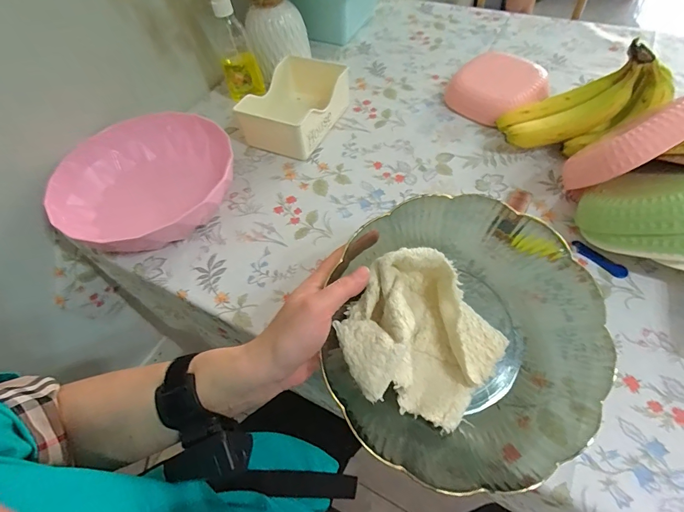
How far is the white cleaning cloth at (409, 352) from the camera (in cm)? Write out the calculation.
Edges: (454, 267), (367, 400)
Real size ≈ 14.1 cm
Size in pixels = sqrt((454 - 367)^2 + (400 - 267)^2) = 159 px
Focal length ≈ 390 px
Depth = focal length * real size / size in pixels = 390 * 14.1 / 159 = 34.6 cm
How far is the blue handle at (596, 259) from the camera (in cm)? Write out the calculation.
Edges: (571, 244), (627, 276)
Real size ≈ 7.2 cm
Size in pixels = sqrt((627 - 571)^2 + (276 - 244)^2) = 64 px
Depth = focal length * real size / size in pixels = 390 * 7.2 / 64 = 43.9 cm
